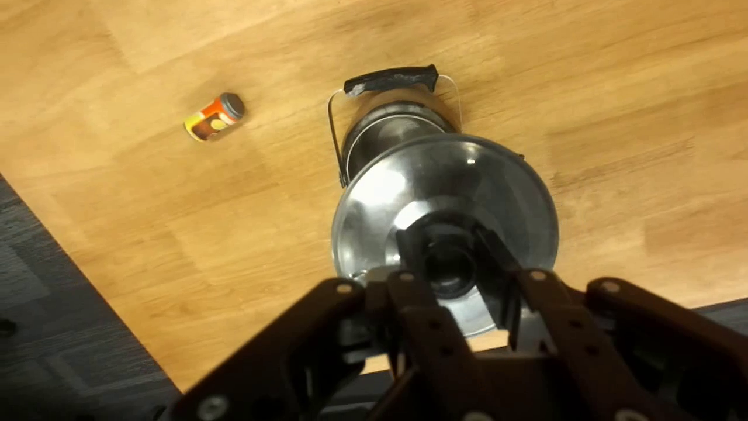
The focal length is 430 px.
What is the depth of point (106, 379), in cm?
189.8
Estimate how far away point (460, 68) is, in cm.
39.5
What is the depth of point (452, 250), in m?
0.16
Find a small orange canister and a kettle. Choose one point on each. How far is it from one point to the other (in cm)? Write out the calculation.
Small orange canister: at (215, 120), depth ≈ 40.7 cm
Kettle: at (374, 137), depth ≈ 35.5 cm
Offset across the image ≈ 15.3 cm
Depth offset = 40.7 - 35.5 = 5.2 cm
Distance = √(offset across the image² + depth offset²) = √(15.3² + 5.2²) = 16.2 cm
